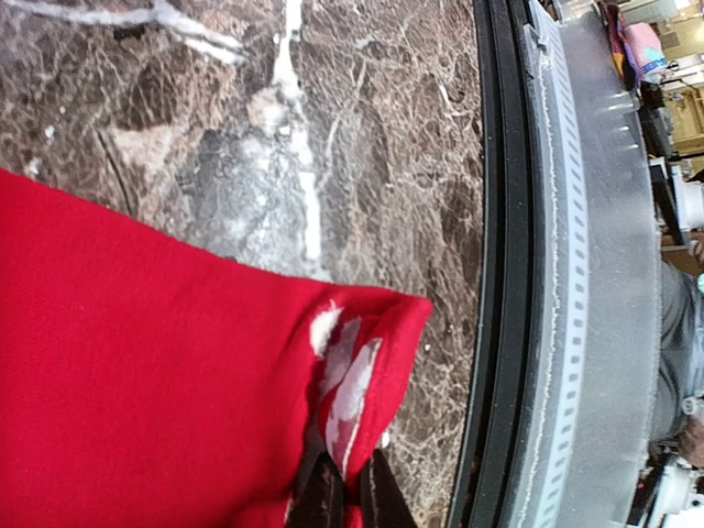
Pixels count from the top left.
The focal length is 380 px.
The hand-frame displacement from the fingertips to the red fabric at [160, 365] is 41 mm left, 36 mm up and 5 mm back.
